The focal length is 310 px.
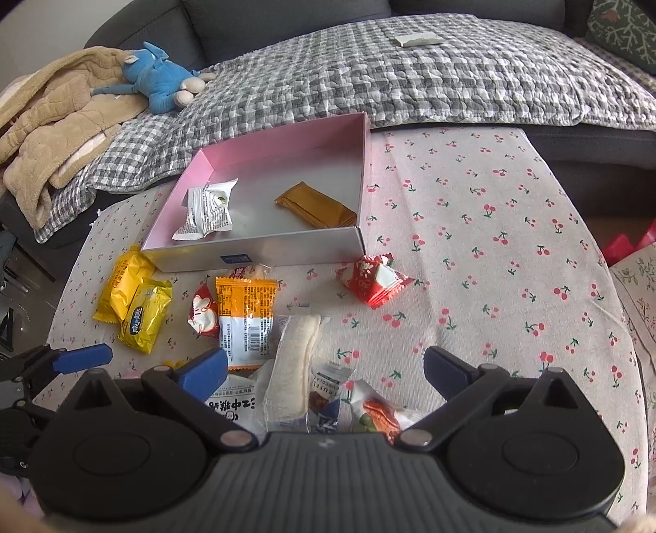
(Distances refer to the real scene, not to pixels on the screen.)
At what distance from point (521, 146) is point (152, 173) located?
1.930 feet

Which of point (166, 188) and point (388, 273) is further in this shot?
point (166, 188)

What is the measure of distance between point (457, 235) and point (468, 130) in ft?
0.633

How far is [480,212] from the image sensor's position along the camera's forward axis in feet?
0.888

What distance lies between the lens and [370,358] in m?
0.226

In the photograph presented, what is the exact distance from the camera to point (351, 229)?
24.0 cm

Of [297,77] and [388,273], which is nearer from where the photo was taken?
[388,273]

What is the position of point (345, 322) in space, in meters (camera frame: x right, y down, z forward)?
(0.016, 0.036, 0.249)

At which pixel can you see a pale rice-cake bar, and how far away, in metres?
[293, 365], 0.211 metres

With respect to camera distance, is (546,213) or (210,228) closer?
(546,213)

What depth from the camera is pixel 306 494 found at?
0.041m

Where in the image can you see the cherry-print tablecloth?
(492,230)

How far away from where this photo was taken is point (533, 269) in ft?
0.737

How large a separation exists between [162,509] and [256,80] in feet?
2.034

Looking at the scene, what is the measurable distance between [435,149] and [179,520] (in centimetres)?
39.6

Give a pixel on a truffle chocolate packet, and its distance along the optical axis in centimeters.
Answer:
(328,394), 19.8 centimeters

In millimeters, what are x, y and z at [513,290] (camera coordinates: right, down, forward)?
(158, 10, 221)

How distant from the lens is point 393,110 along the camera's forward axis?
1.157 ft

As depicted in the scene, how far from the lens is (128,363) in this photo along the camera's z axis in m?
0.292

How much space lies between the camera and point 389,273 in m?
0.223
